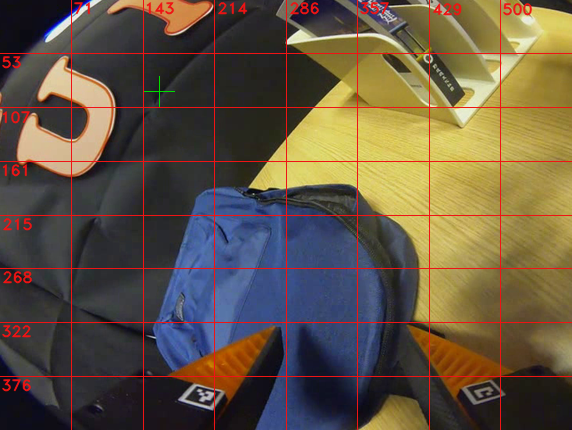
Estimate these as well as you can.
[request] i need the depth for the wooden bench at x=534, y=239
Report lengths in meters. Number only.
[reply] 0.101
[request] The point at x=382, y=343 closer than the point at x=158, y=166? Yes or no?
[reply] yes
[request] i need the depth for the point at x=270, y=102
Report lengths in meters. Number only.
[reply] 0.553
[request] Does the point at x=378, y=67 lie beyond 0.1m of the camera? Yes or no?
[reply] yes
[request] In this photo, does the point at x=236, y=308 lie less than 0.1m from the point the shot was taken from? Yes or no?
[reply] no
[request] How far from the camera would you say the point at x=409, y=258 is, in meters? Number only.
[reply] 0.165
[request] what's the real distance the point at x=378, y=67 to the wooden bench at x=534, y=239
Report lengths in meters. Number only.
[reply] 0.224
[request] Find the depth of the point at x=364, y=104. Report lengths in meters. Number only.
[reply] 0.377
